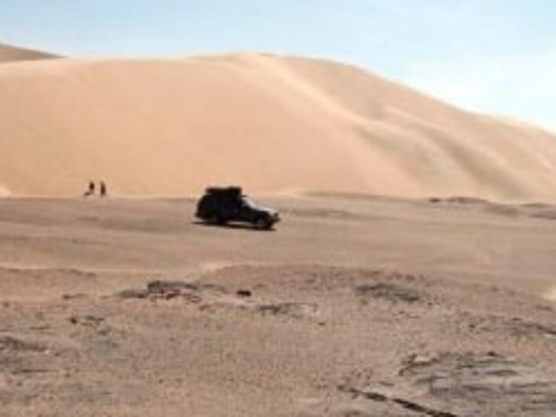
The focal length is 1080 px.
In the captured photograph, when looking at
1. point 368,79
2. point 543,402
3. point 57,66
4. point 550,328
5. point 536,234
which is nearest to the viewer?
point 543,402

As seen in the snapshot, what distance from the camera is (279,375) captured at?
11.2m

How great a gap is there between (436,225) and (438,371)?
2157 centimetres

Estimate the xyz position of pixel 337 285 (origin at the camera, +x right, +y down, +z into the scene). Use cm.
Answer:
(96, 124, 1743)

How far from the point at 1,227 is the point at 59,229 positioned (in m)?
1.29

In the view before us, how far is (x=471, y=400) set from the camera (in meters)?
10.4

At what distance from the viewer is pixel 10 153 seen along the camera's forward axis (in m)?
43.0

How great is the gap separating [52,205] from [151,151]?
19982 millimetres

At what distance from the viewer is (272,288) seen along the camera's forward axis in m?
17.0

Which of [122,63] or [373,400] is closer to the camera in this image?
[373,400]

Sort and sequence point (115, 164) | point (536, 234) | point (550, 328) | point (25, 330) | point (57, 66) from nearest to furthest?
point (25, 330)
point (550, 328)
point (536, 234)
point (115, 164)
point (57, 66)

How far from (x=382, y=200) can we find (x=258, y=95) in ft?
70.1

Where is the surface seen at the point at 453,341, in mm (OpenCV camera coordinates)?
(2183, 1650, 13376)

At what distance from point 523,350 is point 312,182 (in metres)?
38.1

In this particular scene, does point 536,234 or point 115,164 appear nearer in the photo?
point 536,234

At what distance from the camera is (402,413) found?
9.92 meters

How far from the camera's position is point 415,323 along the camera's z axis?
14544 mm

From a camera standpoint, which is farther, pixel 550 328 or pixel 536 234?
pixel 536 234

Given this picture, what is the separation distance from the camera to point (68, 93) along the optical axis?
5169 centimetres

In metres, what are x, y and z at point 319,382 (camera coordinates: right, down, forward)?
(0.43, 1.75, 11.03)

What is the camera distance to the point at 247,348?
40.5ft

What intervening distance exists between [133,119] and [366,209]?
18.0m

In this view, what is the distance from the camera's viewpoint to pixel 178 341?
40.8ft
